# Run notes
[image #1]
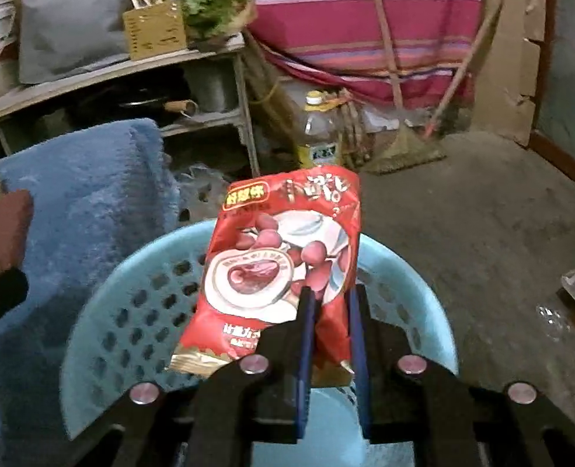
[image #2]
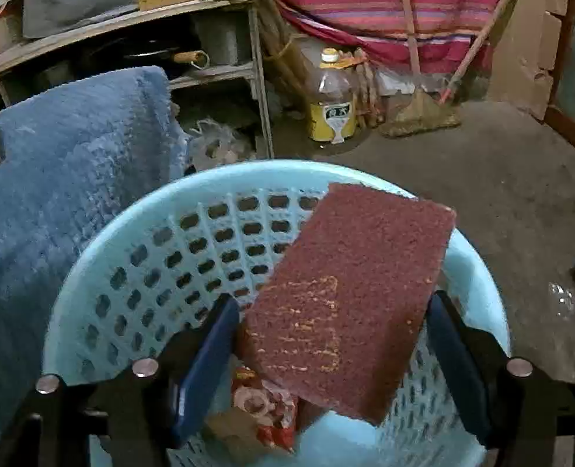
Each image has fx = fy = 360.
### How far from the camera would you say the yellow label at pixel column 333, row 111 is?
103.7 centimeters

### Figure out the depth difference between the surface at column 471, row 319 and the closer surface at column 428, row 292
6.6 centimeters

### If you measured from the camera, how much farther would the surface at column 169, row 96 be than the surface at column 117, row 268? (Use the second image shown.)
26.6 centimeters

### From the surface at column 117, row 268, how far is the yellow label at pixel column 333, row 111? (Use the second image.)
93.9 centimeters

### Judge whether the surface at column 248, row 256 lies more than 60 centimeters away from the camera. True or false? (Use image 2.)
false

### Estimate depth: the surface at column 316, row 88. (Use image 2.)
104.0 centimeters

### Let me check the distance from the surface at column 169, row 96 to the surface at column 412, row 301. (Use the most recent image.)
48.9 centimeters

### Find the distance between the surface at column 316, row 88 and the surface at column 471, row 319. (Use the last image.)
99.6 centimeters

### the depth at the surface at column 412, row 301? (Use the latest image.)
10.9 centimeters

